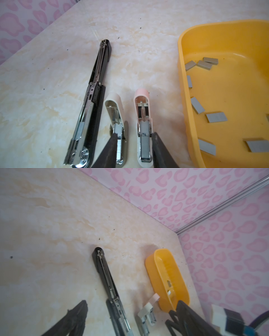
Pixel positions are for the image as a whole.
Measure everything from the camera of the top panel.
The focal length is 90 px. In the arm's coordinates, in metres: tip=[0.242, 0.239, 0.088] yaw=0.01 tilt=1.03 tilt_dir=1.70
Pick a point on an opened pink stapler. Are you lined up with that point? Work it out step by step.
Opened pink stapler: pixel (143, 110)
Spot straight below the gripper: (141, 140)
Offset right in the image ≈ 0.008 m
Offset up in the image ≈ 0.037 m
Image right, in the arm's axes = (cos(yaw), sin(yaw)) = (cos(0.01), sin(0.01)) = (1.000, 0.010)
Image up, in the arm's axes = (-sin(yaw), cos(yaw)) = (-0.010, 1.000)
Move = offset right × image right + offset up × image up = 0.008 × (1.000, 0.010) + 0.037 × (-0.010, 1.000) = (0.008, 0.037) m
New position = tip + move = (0.242, 0.239) + (0.008, 0.037) = (0.250, 0.276) m
Length of the move = √(0.008² + 0.037²) = 0.038 m
Lined up (within 0.02 m)? 0.038 ≥ 0.02, so no
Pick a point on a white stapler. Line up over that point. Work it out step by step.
White stapler: pixel (116, 110)
Spot straight below the gripper: (141, 140)
Offset right in the image ≈ -0.033 m
Offset up in the image ≈ 0.037 m
Image right, in the arm's axes = (cos(yaw), sin(yaw)) = (cos(0.01), sin(0.01)) = (1.000, 0.010)
Image up, in the arm's axes = (-sin(yaw), cos(yaw)) = (-0.010, 1.000)
Move = offset right × image right + offset up × image up = -0.033 × (1.000, 0.010) + 0.037 × (-0.010, 1.000) = (-0.033, 0.037) m
New position = tip + move = (0.242, 0.239) + (-0.033, 0.037) = (0.209, 0.276) m
Length of the move = √((-0.033)² + 0.037²) = 0.050 m
Lined up before moving (within 0.02 m)? 0.050 ≥ 0.02, so no
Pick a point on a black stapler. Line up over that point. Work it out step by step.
Black stapler: pixel (96, 94)
Spot straight below the gripper: (141, 140)
Offset right in the image ≈ -0.091 m
Offset up in the image ≈ 0.080 m
Image right, in the arm's axes = (cos(yaw), sin(yaw)) = (cos(0.01), sin(0.01)) = (1.000, 0.010)
Image up, in the arm's axes = (-sin(yaw), cos(yaw)) = (-0.010, 1.000)
Move = offset right × image right + offset up × image up = -0.091 × (1.000, 0.010) + 0.080 × (-0.010, 1.000) = (-0.092, 0.079) m
New position = tip + move = (0.242, 0.239) + (-0.092, 0.079) = (0.150, 0.318) m
Length of the move = √((-0.092)² + 0.079²) = 0.121 m
Lined up before moving (within 0.02 m)? 0.121 ≥ 0.02, so no
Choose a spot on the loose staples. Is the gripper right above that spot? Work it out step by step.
Loose staples: pixel (216, 116)
Spot straight below the gripper: (141, 140)
Offset right in the image ≈ 0.125 m
Offset up in the image ≈ 0.031 m
Image right, in the arm's axes = (cos(yaw), sin(yaw)) = (cos(0.01), sin(0.01)) = (1.000, 0.010)
Image up, in the arm's axes = (-sin(yaw), cos(yaw)) = (-0.010, 1.000)
Move = offset right × image right + offset up × image up = 0.125 × (1.000, 0.010) + 0.031 × (-0.010, 1.000) = (0.125, 0.032) m
New position = tip + move = (0.242, 0.239) + (0.125, 0.032) = (0.367, 0.271) m
Length of the move = √(0.125² + 0.032²) = 0.129 m
Lined up (within 0.02 m)? 0.129 ≥ 0.02, so no
